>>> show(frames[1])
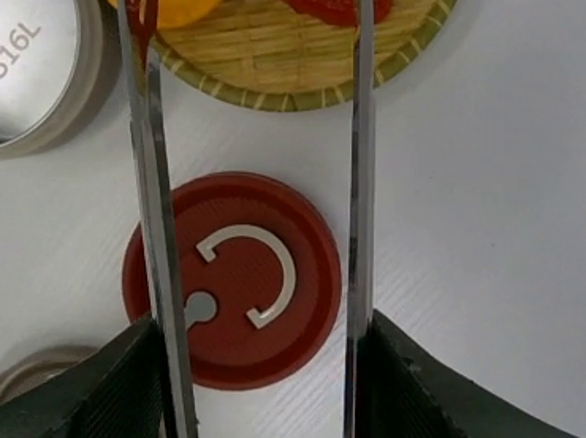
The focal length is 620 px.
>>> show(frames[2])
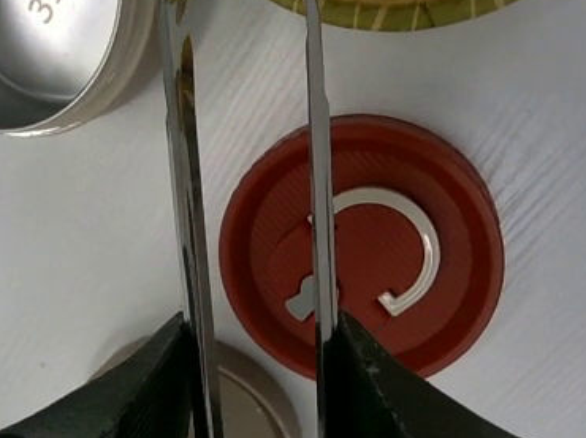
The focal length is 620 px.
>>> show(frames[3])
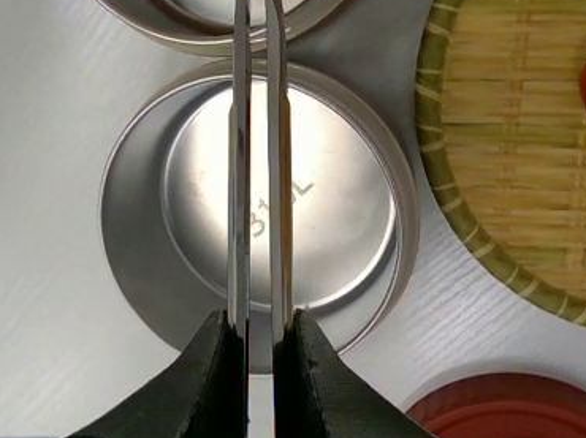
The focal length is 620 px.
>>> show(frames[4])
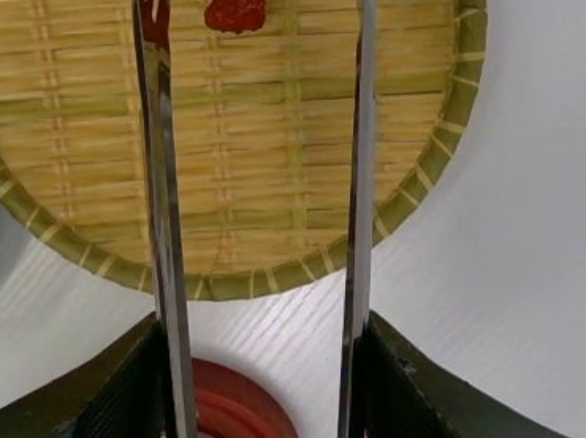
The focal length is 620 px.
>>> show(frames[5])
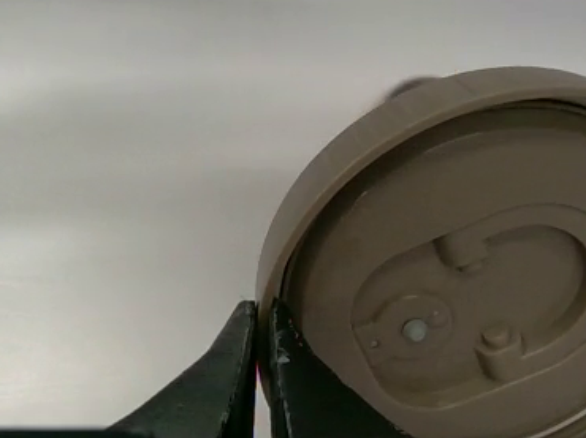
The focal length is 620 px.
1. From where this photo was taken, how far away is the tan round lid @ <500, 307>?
6.4 inches
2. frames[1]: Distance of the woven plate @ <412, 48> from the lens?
11.8 inches
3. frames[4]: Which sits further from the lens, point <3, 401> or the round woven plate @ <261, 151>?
point <3, 401>
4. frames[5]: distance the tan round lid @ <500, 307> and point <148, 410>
4.2 inches
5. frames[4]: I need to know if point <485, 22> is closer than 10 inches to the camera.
yes
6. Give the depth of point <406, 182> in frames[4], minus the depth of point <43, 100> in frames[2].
-1.9 inches
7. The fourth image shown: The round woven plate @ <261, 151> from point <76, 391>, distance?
5.5 inches
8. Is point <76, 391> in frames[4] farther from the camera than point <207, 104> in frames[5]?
no
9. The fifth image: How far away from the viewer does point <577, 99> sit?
5.3 inches
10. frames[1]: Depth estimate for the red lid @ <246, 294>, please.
12.8 inches
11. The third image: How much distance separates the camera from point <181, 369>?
4.0 inches
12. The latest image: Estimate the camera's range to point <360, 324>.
6.2 inches
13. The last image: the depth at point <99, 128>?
19.0 inches
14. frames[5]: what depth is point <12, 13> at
19.7 inches
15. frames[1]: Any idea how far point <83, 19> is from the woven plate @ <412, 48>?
6.0 inches
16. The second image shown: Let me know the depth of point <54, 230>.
11.6 inches
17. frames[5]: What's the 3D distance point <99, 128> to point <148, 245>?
4.1 inches
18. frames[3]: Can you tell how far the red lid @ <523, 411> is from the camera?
10.0 inches
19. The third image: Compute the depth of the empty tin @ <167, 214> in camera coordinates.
10.5 inches
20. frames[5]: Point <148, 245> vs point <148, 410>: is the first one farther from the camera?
yes
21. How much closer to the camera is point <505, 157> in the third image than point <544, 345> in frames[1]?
4.4 inches
